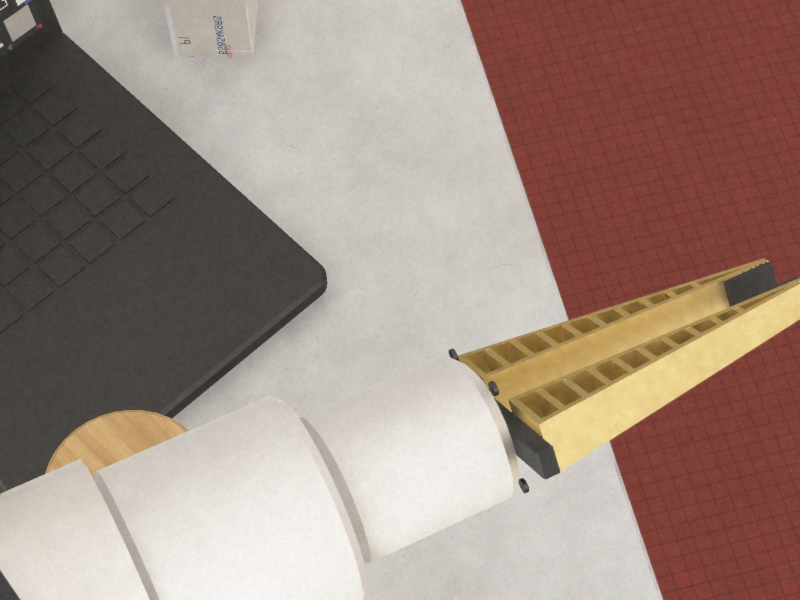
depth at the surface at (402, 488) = 61.9 cm.
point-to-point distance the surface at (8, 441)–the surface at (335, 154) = 22.2 cm.
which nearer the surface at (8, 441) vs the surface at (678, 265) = The surface at (8, 441).
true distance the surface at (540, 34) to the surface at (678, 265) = 27.6 cm.
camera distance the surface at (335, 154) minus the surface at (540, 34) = -85.7 cm.
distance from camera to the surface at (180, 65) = 104.9 cm.
